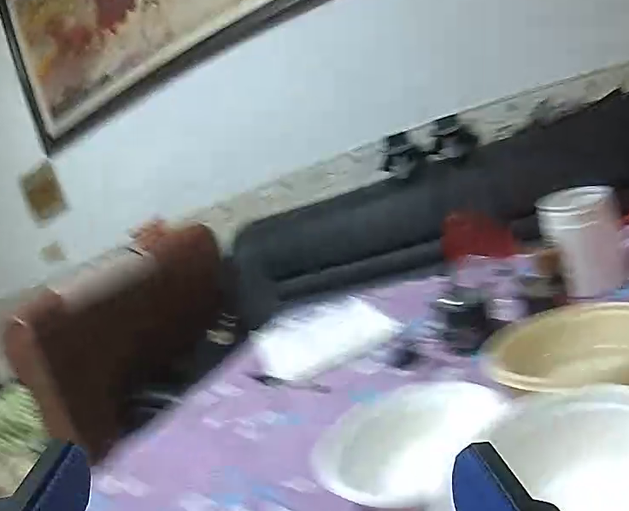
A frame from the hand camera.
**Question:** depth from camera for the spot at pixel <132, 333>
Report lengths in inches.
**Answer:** It's roughly 63.0 in from the lens.

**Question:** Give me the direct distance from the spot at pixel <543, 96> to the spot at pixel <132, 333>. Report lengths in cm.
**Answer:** Straight line: 156.6 cm.

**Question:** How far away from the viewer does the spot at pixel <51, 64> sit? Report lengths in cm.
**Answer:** 224.8 cm or so.

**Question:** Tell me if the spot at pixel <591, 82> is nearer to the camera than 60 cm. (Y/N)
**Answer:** N.

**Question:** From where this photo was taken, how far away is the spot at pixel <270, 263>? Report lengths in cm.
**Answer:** The camera is 183.0 cm from the spot at pixel <270, 263>.

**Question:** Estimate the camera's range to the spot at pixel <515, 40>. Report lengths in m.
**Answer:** That's 1.592 m.

